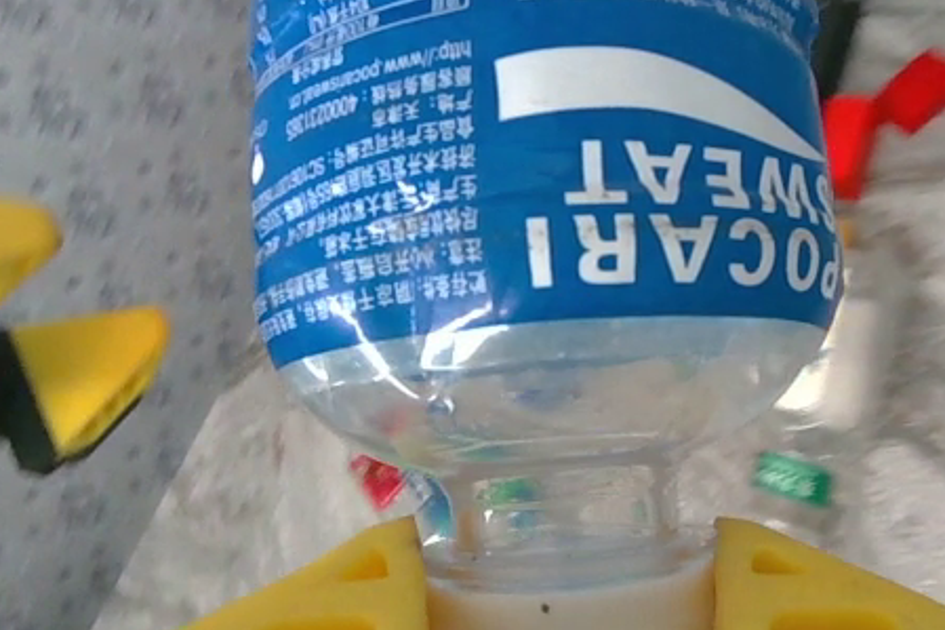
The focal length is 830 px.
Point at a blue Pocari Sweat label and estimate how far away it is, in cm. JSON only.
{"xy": [537, 110], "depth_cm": 6.8}
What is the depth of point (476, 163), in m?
0.068
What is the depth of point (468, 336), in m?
0.067
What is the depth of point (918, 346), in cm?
45.5
